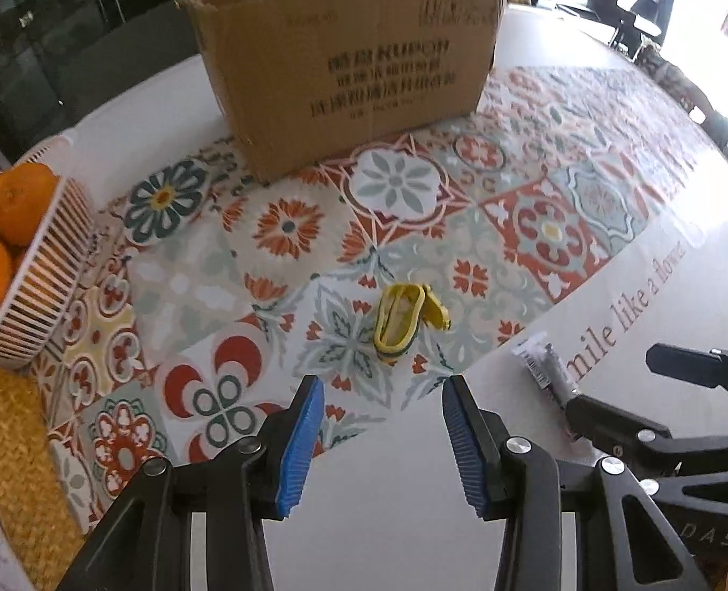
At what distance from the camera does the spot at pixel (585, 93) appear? 35.4 centimeters
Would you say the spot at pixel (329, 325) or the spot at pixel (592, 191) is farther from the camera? The spot at pixel (592, 191)
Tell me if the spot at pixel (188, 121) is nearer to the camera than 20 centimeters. No
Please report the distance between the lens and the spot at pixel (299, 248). 23.0 centimeters
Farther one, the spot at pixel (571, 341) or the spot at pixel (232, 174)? The spot at pixel (232, 174)
